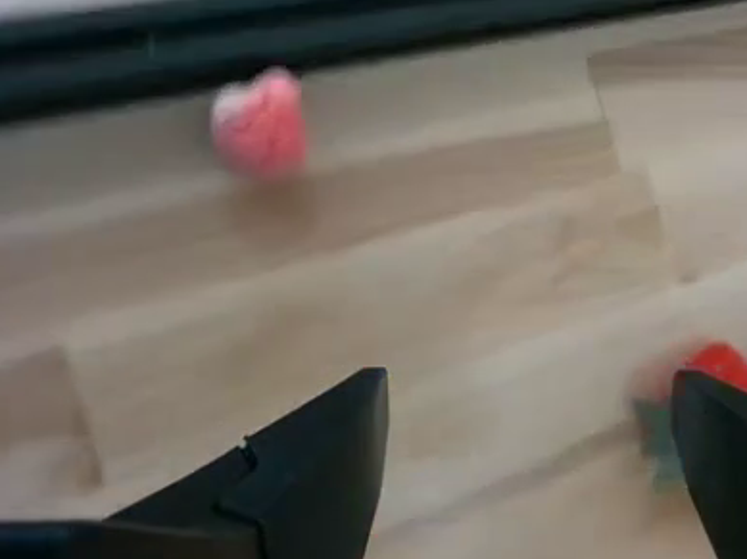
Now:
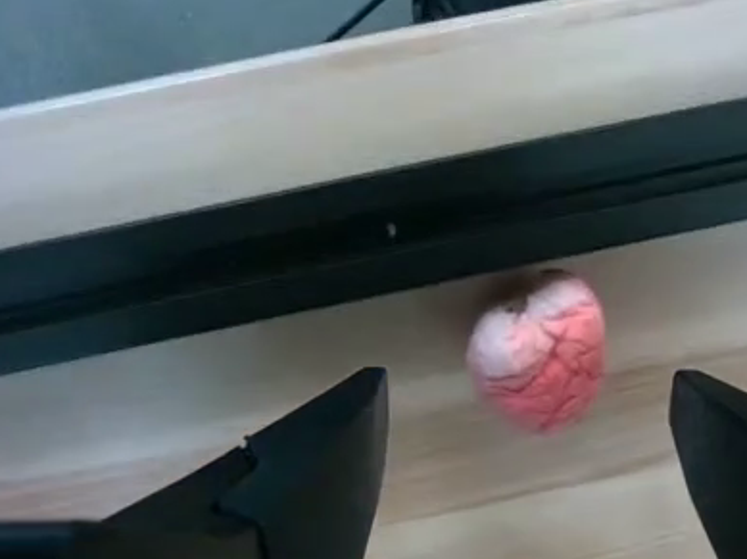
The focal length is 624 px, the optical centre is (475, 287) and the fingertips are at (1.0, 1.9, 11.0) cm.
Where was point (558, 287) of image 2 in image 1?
[273, 70]
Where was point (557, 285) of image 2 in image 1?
[273, 69]
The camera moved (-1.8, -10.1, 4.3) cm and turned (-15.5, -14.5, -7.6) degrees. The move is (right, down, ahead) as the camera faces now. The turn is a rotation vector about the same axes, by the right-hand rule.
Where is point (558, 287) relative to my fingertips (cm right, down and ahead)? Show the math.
Match in image 1: (273, 70)
Lens distortion: small
Without the rotation = (273, 70) rotated by (15.5, 14.5, 7.6) degrees = (466, -147)
Parallax in y = -147 − 287 = -434 px
Pixels from centre = -147 − 287 = -434 px
Depth = (focal length × move down − pixels from centre × move ahead) / parallax = (624 × (-10.1) − (-434) × 4.3) / (-434) = (-6302.4 − (-1866.2)) / (-434) = -4436.2 / (-434) = 10.2 cm
Right of the camera = (x − centre x) × depth / focal length = (558 − 475) × 10.2 / 624 = 1.4 cm
Down from the camera = (y − centre y) × depth / focal length = (287 − 287) × 10.2 / 624 = 0.0 cm
From the fingertips = (right, down, depth) − fingertips = (1.4, 0.0, 10.2) − (1.0, 1.9, 11.0) = (0.4, -1.9, -0.8) cm
Between the fingers? no
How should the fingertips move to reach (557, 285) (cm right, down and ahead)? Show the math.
Match in image 1: (273, 69)
Lens distortion: small
Without the rotation = (273, 69) rotated by (15.5, 14.5, 7.6) degrees = (466, -148)
Parallax in y = -148 − 285 = -433 px
Pixels from centre = -148 − 287 = -435 px
Depth = (focal length × move down − pixels from centre × move ahead) / parallax = (624 × (-10.1) − (-435) × 4.3) / (-433) = (-6302.4 − (-1870.5)) / (-433) = -4431.9 / (-433) = 10.2 cm
Right of the camera = (x − centre x) × depth / focal length = (557 − 475) × 10.2 / 624 = 1.3 cm
Down from the camera = (y − centre y) × depth / focal length = (285 − 287) × 10.2 / 624 = 0.0 cm
From the fingertips = (right, down, depth) − fingertips = (1.3, 0.0, 10.2) − (1.0, 1.9, 11.0) = (0.3, -1.9, -0.8) cm
Between the fingers? no
